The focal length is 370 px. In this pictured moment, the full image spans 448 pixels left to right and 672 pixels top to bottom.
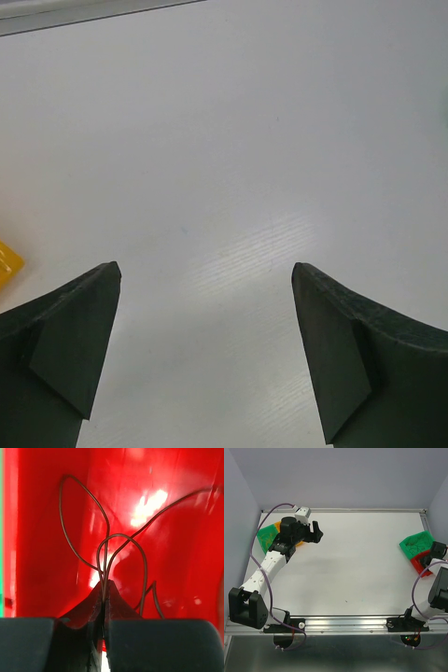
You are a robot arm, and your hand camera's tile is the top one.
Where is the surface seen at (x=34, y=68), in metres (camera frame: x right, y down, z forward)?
(-0.209, -0.172, 0.401)

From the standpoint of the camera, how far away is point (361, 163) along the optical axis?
1.531ft

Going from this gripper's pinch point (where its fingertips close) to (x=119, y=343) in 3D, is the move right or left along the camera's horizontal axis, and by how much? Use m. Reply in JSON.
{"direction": "left", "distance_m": 0.089}

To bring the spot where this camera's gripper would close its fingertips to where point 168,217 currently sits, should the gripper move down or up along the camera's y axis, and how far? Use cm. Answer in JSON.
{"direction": "up", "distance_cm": 2.5}

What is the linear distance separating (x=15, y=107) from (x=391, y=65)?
501 millimetres

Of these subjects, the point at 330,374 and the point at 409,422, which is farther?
the point at 330,374

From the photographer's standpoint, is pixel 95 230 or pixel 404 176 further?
pixel 404 176

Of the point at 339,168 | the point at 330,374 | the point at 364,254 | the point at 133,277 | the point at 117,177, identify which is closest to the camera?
the point at 330,374

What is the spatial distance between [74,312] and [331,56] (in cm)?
52.1

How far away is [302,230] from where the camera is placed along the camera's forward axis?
41.7 cm

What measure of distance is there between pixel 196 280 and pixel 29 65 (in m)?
0.300

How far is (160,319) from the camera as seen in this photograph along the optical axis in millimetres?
351

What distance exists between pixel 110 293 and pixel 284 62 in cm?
44.4

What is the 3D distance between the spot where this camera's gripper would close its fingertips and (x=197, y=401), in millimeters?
239

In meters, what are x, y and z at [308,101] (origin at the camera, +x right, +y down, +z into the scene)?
(0.110, -0.158, 0.477)

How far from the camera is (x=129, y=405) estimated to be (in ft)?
1.057

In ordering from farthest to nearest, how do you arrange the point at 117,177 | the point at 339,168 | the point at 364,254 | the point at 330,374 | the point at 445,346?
the point at 339,168 > the point at 364,254 > the point at 117,177 > the point at 330,374 > the point at 445,346

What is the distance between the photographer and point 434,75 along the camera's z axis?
54.8 centimetres

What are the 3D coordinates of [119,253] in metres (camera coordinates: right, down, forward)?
(-0.104, 0.029, 0.361)

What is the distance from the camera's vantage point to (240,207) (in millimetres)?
408

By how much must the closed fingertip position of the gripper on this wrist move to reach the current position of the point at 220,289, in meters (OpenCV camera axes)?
(0.003, 0.049, 0.225)

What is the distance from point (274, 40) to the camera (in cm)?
49.5

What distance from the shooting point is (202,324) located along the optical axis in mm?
359

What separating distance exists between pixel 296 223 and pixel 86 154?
242 mm

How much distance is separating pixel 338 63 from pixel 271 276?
0.322m

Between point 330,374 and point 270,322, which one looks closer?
point 330,374

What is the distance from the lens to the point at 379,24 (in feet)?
1.821
